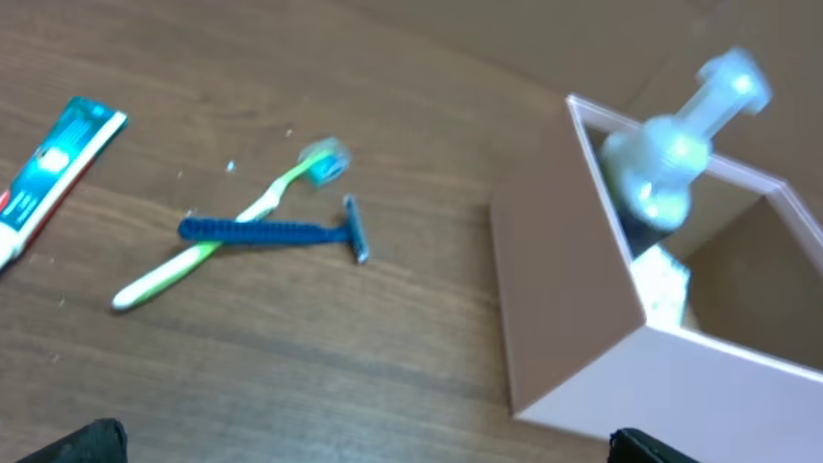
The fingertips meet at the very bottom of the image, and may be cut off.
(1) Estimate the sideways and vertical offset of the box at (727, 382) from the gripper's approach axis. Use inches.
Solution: right: 6.5; down: 2.8
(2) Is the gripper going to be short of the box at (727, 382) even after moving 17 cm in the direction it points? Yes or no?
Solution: no
